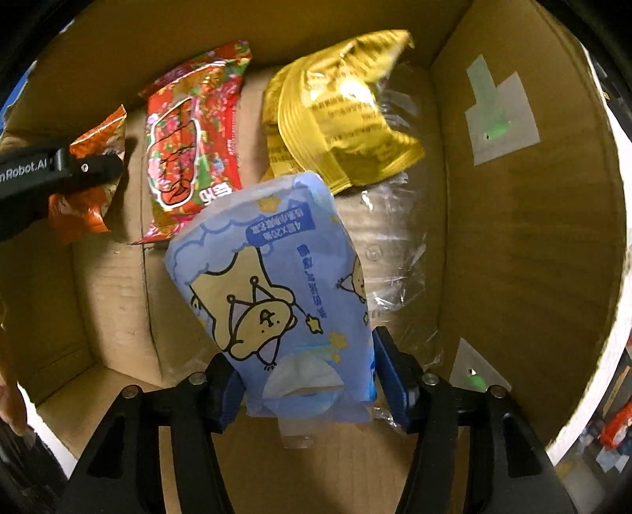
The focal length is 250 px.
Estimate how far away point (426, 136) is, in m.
0.117
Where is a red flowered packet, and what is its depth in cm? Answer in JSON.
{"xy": [190, 146], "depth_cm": 10.5}
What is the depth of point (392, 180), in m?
0.125
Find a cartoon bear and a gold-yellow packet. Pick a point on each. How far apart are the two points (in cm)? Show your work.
Cartoon bear: at (277, 290), depth ~ 7.7 cm
Gold-yellow packet: at (340, 115), depth ~ 7.8 cm
Gap across the image ~ 6.7 cm
Depth gap = 7.8 - 7.7 = 0.1 cm
Distance = sqrt(gap across the image**2 + depth gap**2) = sqrt(6.7**2 + 0.1**2) = 6.7 cm
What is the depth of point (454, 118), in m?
0.093
